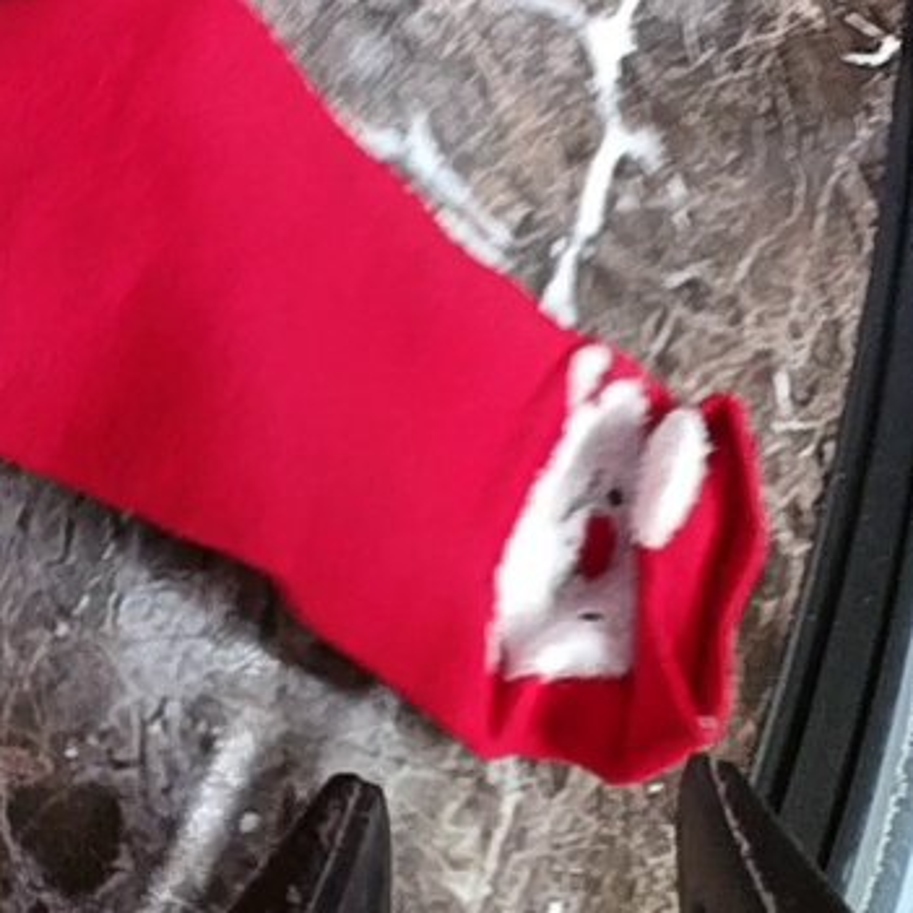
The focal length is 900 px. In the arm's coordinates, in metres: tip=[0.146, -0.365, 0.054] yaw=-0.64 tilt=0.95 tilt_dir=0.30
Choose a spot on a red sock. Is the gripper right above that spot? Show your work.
Red sock: pixel (58, 211)
Where the gripper would land: (341, 749)
Error right in the picture ≈ -0.051 m
Error up in the picture ≈ 0.070 m
Picture right, in the arm's axes = (cos(yaw), sin(yaw)) = (cos(-0.64), sin(-0.64)) = (0.802, -0.597)
Picture up, in the arm's axes = (-sin(yaw), cos(yaw)) = (0.597, 0.802)
Move = error right × picture right + error up × picture up = -0.051 × (0.802, -0.597) + 0.070 × (0.597, 0.802) = (0.001, 0.087) m
New position = tip + move = (0.146, -0.365) + (0.001, 0.087) = (0.147, -0.278) m
Length of the move = √(0.001² + 0.087²) = 0.087 m
Lined up (within 0.02 m)? 0.087 ≥ 0.02, so no
